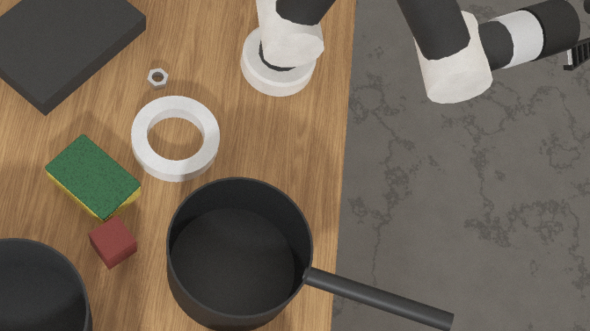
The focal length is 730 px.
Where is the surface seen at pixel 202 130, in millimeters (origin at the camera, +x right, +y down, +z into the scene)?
(-124, -47, 973)

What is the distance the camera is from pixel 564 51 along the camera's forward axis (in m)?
0.98

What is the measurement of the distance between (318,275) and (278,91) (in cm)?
29.6

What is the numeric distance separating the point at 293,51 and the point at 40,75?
332 millimetres

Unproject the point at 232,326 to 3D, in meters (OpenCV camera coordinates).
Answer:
(-0.072, 0.187, 0.841)

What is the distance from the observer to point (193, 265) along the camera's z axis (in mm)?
905

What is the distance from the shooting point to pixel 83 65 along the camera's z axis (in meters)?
0.96

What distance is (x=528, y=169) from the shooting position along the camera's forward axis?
2.07m

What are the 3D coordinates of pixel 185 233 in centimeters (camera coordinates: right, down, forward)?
(-13.9, 8.7, 92.0)

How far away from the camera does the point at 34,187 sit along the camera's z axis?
91.2cm

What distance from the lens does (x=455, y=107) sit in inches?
82.95

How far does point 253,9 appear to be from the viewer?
108.5 cm

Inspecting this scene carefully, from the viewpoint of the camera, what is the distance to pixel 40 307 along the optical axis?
849mm

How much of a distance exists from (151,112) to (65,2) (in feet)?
0.66

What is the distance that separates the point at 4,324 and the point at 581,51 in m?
0.82

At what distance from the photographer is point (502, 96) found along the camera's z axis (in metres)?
2.15
